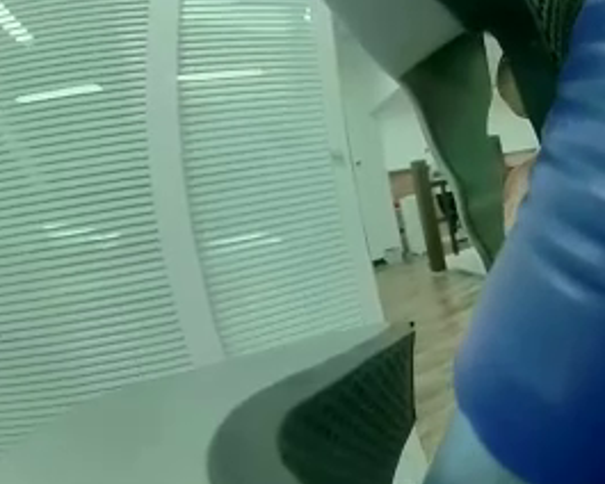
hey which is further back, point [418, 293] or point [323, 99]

point [418, 293]

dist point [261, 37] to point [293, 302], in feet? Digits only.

2.5

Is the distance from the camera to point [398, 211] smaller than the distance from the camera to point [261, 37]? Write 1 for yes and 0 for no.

0

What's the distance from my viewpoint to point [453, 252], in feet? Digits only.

13.3

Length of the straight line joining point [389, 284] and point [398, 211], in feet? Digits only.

4.9

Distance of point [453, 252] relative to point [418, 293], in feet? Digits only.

3.4

